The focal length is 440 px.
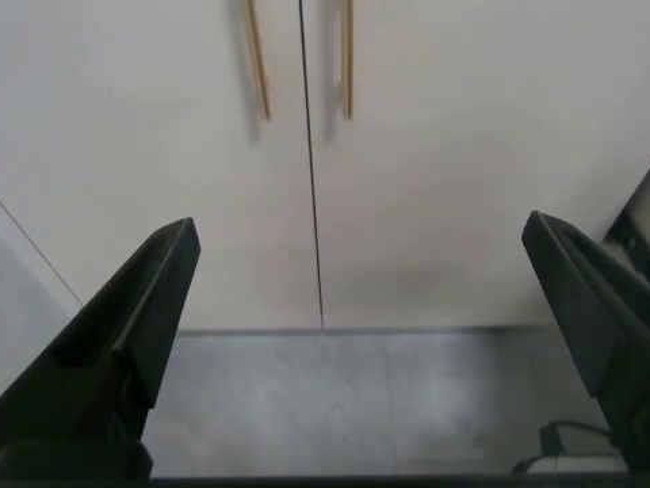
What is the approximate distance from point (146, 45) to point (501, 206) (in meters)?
0.46

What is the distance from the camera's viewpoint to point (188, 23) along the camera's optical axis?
0.40m

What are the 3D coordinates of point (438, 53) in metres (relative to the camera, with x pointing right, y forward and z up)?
(0.111, 0.423, 0.186)

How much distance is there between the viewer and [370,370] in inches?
36.13

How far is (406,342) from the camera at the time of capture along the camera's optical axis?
955 mm

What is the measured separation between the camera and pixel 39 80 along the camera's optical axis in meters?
0.45

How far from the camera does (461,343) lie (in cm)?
94.5

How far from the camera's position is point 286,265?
689 millimetres

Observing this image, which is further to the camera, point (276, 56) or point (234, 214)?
point (234, 214)

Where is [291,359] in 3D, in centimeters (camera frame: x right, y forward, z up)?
(-6.9, 94.1, -24.9)

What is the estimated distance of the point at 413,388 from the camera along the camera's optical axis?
887mm

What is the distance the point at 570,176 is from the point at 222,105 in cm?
43.3

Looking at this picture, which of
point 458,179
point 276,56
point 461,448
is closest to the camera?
point 276,56

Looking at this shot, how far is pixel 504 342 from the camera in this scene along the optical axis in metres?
0.94

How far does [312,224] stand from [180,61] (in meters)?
0.27

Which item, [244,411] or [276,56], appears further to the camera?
[244,411]

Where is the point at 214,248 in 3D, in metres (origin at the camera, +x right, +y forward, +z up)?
(-0.163, 0.656, -0.007)

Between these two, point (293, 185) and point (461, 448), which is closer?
point (293, 185)

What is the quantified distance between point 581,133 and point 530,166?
0.07m

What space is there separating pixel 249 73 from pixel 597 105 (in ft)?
1.23

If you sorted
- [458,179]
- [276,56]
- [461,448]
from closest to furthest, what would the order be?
[276,56], [458,179], [461,448]

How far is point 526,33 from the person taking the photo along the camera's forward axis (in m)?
0.41

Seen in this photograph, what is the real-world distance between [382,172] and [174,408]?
0.66 meters
